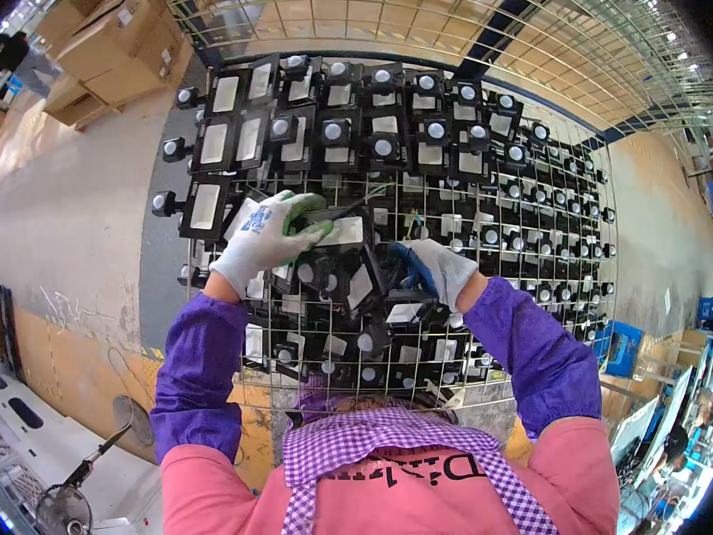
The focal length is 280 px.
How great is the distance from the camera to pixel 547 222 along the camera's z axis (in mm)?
553

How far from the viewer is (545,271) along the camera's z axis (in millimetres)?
572

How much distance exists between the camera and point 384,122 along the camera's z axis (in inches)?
16.00

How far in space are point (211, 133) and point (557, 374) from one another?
624 millimetres

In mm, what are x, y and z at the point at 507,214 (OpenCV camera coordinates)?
(333, -117, 534)

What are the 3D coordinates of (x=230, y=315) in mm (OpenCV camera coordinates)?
(-137, 53, 276)

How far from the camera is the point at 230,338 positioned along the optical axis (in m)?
0.28

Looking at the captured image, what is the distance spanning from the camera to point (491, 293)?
0.31 m

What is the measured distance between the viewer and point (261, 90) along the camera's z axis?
16.13 inches

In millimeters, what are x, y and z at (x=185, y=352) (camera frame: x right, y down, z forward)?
(-189, 95, 252)

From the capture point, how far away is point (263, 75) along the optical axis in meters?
0.41

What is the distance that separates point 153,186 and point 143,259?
1.347ft

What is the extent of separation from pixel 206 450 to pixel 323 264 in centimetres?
24.9

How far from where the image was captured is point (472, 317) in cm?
31.8

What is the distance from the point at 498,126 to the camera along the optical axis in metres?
0.42
